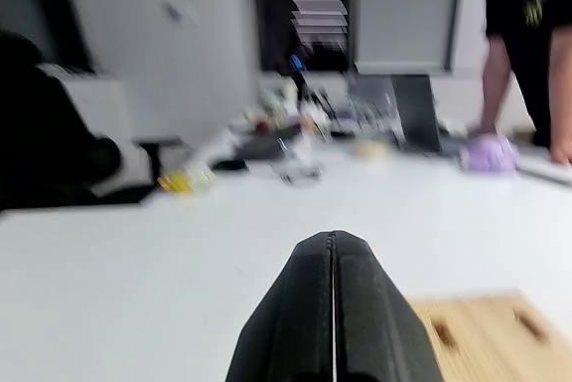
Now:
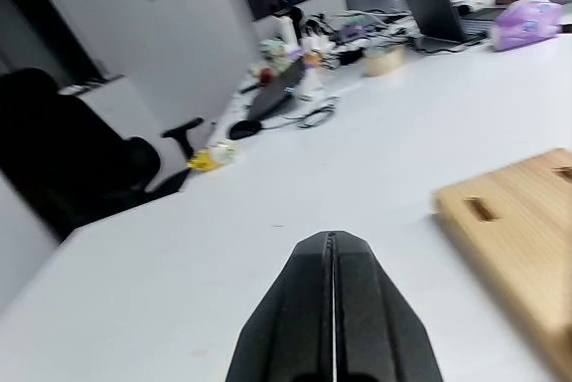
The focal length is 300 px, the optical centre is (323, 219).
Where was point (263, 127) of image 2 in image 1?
[247, 170]
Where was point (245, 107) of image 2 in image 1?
[234, 148]
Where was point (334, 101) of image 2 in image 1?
[320, 169]
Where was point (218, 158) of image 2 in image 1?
[193, 184]
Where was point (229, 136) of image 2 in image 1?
[210, 168]
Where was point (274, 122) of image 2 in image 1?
[259, 169]
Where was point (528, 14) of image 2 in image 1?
[493, 148]
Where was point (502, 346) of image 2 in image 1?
out of view
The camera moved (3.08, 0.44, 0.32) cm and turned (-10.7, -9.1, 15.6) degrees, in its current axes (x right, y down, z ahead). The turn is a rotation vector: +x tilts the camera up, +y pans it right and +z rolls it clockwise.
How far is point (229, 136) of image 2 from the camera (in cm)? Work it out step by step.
In image 1: (210, 168)
Lens distortion: small
Without the rotation = (210, 168) rotated by (10.7, 9.1, -15.6) degrees = (241, 139)
Shift in x = 241 - 229 = 12 px
Pixels from centre = 241 - 323 = -82 px
Depth = (focal length * move right - pixels from centre * move ahead) / shift = (300 * 3.08 - (-82) * 0.32) / 12 = (924 - (-26.24)) / 12 = 950.24 / 12 = 79.2 cm
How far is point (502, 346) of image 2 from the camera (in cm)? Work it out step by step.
In image 1: out of view, so can't triangulate
Estimated depth ~ 20.4 cm
